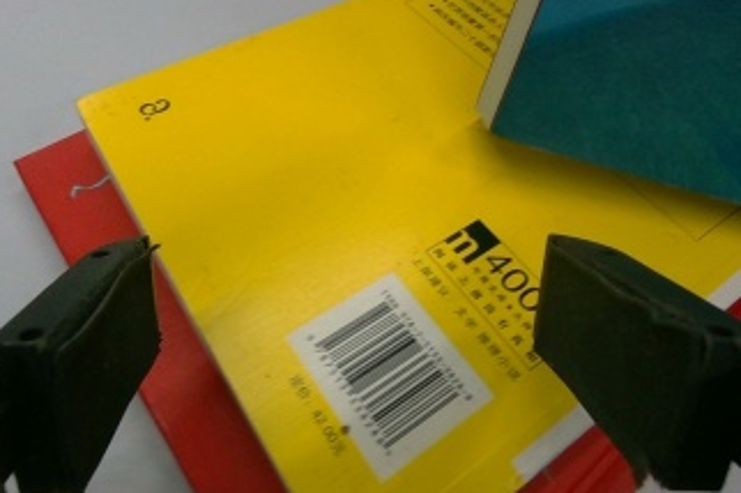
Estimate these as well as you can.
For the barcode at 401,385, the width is 1.2 inches.
